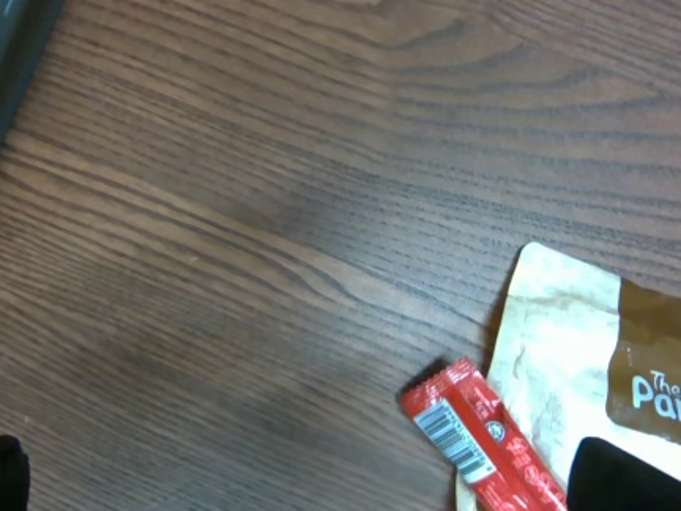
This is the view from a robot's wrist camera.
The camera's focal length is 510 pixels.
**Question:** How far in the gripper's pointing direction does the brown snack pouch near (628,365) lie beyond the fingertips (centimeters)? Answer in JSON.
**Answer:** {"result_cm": 10}

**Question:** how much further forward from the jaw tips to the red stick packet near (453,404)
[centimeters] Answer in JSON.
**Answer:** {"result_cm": 9}

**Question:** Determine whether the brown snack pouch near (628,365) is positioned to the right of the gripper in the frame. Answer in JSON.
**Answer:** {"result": true}

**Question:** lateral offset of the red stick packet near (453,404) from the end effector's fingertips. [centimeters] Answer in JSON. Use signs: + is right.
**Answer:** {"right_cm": 7}

